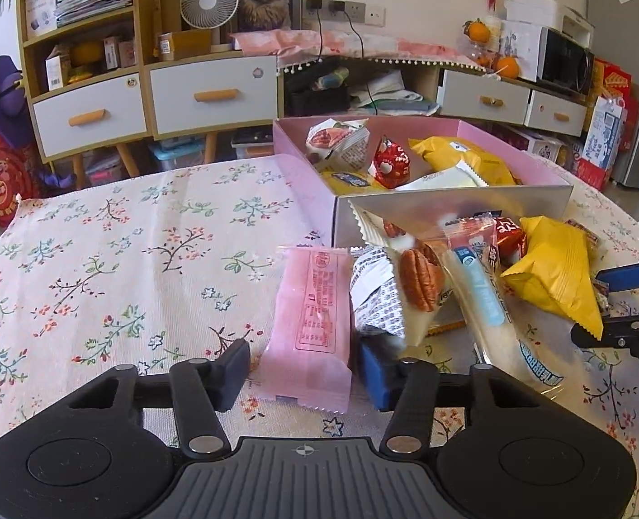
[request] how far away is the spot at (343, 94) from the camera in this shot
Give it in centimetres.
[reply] 94.4 centimetres
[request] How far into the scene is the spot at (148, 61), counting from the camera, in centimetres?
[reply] 75.1 centimetres
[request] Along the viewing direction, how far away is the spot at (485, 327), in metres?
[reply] 0.147 metres
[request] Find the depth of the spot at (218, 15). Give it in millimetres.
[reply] 790 millimetres
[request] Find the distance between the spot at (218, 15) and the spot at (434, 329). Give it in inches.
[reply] 41.5 inches
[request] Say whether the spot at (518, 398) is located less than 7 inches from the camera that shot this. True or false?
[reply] true
